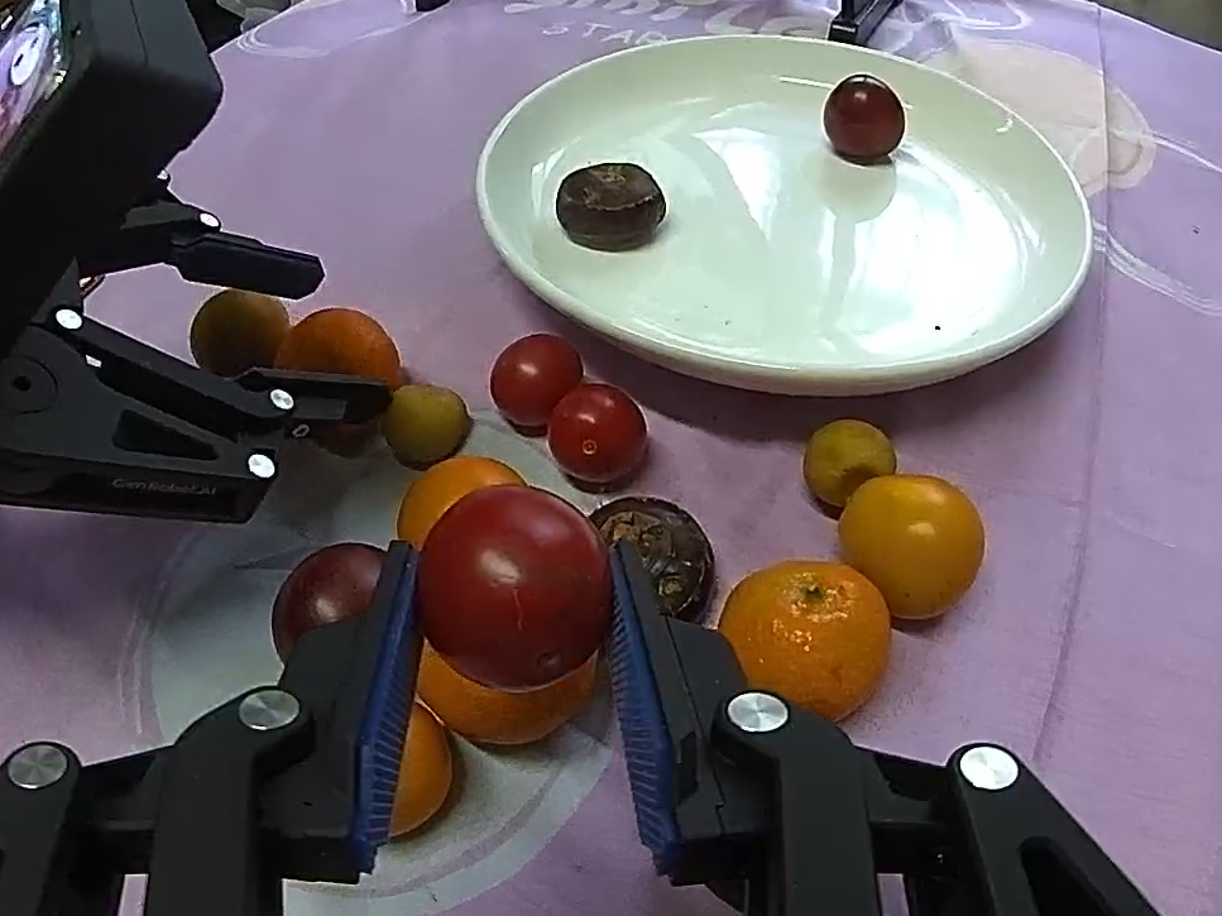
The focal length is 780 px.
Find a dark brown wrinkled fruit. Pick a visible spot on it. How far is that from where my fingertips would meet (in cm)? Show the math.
Where the fingertips would meet: pixel (521, 582), depth ≈ 12.9 cm
Dark brown wrinkled fruit: pixel (612, 205), depth ≈ 29.2 cm
Forward = object depth - fingertip depth = 29.2 - 12.9 = 16.3 cm
Right of the fingertips ≈ 3.6 cm
Down from the fingertips ≈ -9.9 cm
Distance = √(forward² + right² + down²) = √(16.3² + 3.6² + (-9.9)²) = 19.4 cm
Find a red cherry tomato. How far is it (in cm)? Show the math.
Location: (513, 570)
Opposite edges: (513, 485), (513, 689)
Span in the image = 689 - 485 = 204 px
Actual span ≈ 3.1 cm
Distance = focal length × actual span / span in the image = 780 × 3.1 / 204 = 11.9 cm
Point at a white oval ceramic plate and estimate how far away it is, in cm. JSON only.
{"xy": [795, 268], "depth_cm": 28.4}
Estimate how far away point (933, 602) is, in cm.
17.0
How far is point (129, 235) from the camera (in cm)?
21.7
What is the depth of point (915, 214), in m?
0.30
